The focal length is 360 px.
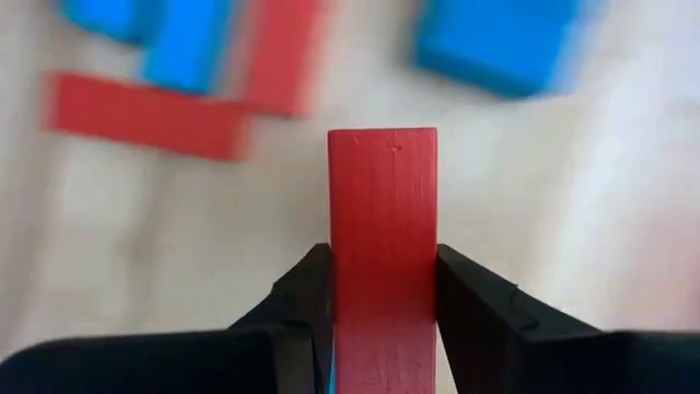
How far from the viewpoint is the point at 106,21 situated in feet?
0.45

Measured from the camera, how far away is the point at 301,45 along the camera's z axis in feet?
0.49

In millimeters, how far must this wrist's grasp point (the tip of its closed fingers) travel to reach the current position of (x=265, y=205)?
77

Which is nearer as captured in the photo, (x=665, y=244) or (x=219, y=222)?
(x=219, y=222)

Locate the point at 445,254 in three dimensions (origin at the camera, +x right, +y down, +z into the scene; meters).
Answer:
(0.026, 0.016, 0.099)

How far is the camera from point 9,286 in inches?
6.22

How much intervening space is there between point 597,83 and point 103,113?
23.0 centimetres

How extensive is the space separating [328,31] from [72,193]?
5.35 inches

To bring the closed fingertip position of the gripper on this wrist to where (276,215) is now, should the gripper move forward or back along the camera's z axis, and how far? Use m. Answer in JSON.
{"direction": "forward", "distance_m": 0.057}

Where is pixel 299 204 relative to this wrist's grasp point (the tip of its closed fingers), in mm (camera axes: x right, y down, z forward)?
(-35, -16, 58)

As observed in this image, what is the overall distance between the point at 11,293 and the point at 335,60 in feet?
0.59

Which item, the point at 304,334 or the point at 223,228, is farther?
the point at 223,228

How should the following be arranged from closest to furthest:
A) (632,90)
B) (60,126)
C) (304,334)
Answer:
(304,334) < (60,126) < (632,90)

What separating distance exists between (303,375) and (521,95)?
14.9 centimetres

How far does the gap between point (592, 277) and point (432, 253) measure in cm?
14.4

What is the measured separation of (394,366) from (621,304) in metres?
0.17

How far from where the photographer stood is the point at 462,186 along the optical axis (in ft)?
0.57

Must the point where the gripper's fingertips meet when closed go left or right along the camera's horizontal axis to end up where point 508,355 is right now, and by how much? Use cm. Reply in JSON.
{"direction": "right", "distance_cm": 1.8}

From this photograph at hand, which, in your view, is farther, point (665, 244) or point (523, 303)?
point (665, 244)

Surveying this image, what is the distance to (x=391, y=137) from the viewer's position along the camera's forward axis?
91mm

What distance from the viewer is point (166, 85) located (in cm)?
14.4

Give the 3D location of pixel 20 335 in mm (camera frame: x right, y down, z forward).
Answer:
(-153, 63, 161)

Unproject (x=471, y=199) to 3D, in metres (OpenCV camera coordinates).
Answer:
(0.060, 0.001, 0.175)

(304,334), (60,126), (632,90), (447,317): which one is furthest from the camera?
(632,90)

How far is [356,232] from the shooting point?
94mm

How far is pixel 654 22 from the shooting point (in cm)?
17.4

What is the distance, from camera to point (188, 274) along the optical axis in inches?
6.51
